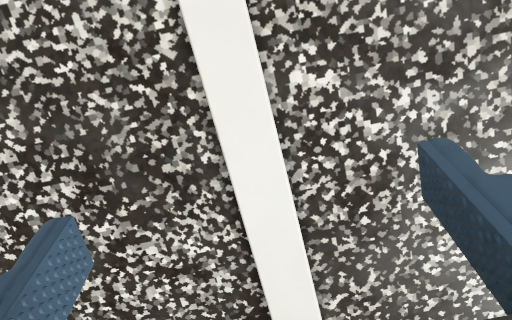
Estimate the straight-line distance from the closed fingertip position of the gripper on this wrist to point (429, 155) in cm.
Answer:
5.8

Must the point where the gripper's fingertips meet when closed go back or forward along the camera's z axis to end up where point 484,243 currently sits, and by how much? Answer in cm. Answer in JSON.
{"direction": "back", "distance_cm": 4.6}

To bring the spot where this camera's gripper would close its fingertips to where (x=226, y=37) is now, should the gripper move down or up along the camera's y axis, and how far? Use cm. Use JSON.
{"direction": "up", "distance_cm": 8.7}

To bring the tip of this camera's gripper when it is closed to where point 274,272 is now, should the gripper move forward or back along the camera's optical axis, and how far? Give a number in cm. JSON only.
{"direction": "forward", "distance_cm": 19.3}

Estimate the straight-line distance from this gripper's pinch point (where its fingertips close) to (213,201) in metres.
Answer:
0.181

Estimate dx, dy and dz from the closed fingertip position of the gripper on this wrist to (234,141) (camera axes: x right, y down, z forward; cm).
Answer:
(-1.1, -2.7, 15.2)

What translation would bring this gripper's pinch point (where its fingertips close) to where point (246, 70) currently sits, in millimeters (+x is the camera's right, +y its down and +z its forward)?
(-3, -69, 134)

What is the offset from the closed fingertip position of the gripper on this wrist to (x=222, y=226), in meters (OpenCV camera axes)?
(-0.021, 0.033, 0.186)

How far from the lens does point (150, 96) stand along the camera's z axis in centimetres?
30.0

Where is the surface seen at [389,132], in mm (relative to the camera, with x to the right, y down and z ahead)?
(89, -18, 312)

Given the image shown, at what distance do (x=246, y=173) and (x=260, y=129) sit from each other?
0.106 ft

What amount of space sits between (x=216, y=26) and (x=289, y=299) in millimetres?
206

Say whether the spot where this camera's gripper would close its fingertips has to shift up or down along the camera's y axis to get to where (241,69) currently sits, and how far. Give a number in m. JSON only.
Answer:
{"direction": "up", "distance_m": 0.070}

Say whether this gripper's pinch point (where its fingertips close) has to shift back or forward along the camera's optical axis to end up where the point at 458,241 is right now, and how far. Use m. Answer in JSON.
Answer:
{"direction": "back", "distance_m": 0.030}

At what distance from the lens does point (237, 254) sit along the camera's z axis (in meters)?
0.348

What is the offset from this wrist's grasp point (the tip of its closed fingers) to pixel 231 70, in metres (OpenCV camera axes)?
(-0.012, -0.069, 0.134)

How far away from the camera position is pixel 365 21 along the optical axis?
28.3 centimetres

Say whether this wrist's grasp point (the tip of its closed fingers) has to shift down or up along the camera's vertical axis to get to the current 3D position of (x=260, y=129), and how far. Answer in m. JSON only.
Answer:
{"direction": "up", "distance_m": 0.034}

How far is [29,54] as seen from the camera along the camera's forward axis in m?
0.288
